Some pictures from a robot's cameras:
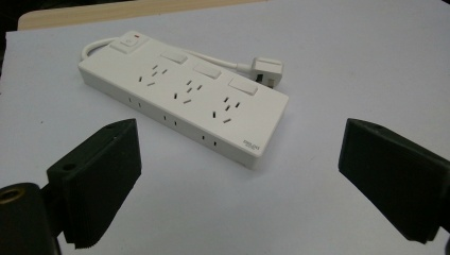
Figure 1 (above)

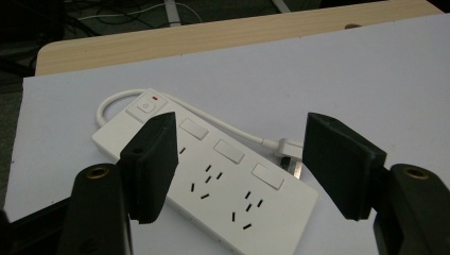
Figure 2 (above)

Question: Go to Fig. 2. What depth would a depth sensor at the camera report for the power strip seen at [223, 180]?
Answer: It's about 8.4 inches away.

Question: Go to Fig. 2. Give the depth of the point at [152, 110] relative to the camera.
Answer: The depth is 9.7 inches.

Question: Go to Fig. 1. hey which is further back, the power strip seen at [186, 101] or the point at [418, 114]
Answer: That would be the point at [418, 114].

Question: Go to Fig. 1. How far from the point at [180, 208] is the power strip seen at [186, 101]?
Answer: Just about 3.9 inches.

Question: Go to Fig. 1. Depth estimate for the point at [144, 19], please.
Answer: Approximately 13.7 inches.

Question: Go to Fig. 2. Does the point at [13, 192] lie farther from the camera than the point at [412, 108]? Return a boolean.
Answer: false

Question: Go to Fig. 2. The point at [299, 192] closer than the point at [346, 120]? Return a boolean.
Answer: true

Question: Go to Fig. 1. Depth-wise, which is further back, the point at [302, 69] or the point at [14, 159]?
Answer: The point at [302, 69] is more distant.

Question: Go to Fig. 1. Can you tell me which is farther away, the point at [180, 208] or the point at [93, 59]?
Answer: Farther: the point at [93, 59]

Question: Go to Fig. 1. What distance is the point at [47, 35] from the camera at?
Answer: Close to 12.0 inches.

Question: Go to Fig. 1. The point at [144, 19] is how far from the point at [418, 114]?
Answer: I'd say 15.5 inches.

